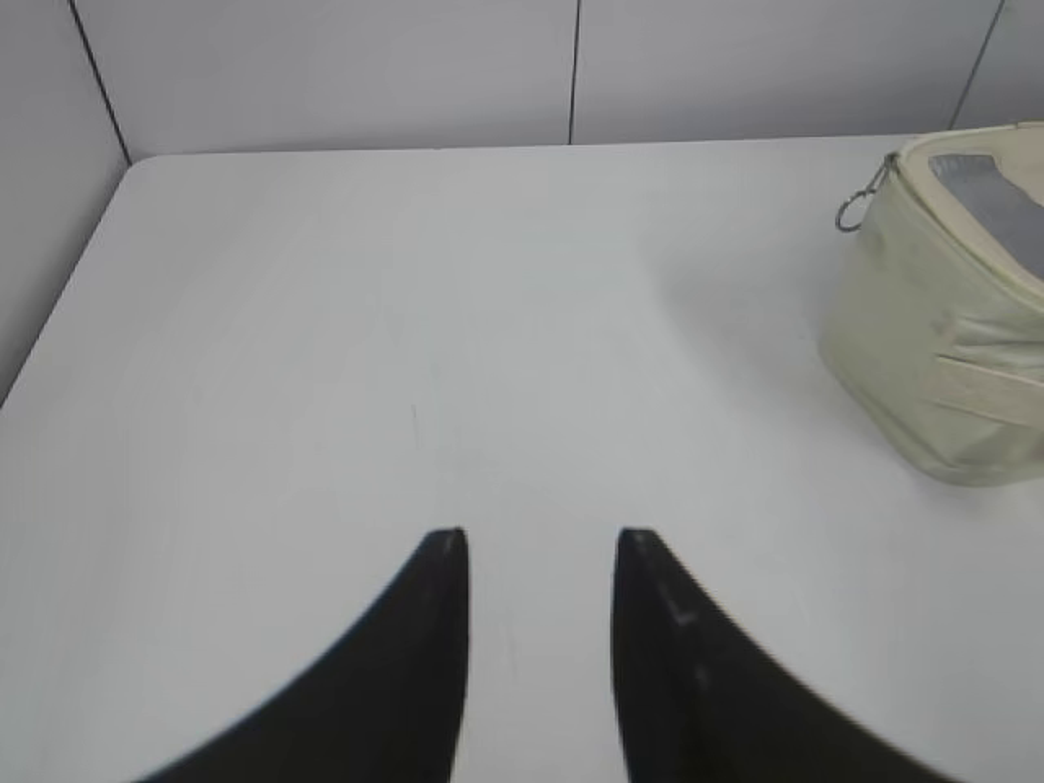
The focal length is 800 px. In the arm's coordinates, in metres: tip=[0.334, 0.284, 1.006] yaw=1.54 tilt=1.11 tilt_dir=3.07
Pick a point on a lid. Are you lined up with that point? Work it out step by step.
Lid: at (976, 180)
Spot straight below the gripper: below the picture
Error right in the picture ≈ 0.239 m
Error up in the picture ≈ 0.300 m
Picture right, in the arm's axes = (cos(yaw), sin(yaw)) = (cos(1.54), sin(1.54)) = (0.031, 1.000)
Picture up, in the arm's axes = (-sin(yaw), cos(yaw)) = (-1.000, 0.031)
Move = error right · picture right + error up · picture up = 0.239 · (0.031, 1.000) + 0.300 · (-1.000, 0.031) = (-0.293, 0.248) m
Goal = tip + move = (0.334, 0.284) + (-0.293, 0.248) = (0.041, 0.532) m
Length of the move = √((-0.293)² + 0.248²) = 0.384 m
Lined up (within 0.02 m)? 0.384 ≥ 0.02, so no
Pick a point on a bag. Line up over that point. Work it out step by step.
Bag: at (933, 333)
Spot straight below the gripper: below the picture
Error right in the picture ≈ 0.219 m
Error up in the picture ≈ 0.239 m
Picture right, in the arm's axes = (cos(yaw), sin(yaw)) = (cos(1.54), sin(1.54)) = (0.031, 1.000)
Picture up, in the arm's axes = (-sin(yaw), cos(yaw)) = (-1.000, 0.031)
Move = error right · picture right + error up · picture up = 0.219 · (0.031, 1.000) + 0.239 · (-1.000, 0.031) = (-0.232, 0.226) m
Goal = tip + move = (0.334, 0.284) + (-0.232, 0.226) = (0.102, 0.510) m
Length of the move = √((-0.232)² + 0.226²) = 0.324 m
Lined up before moving (within 0.02 m)? 0.324 ≥ 0.02, so no
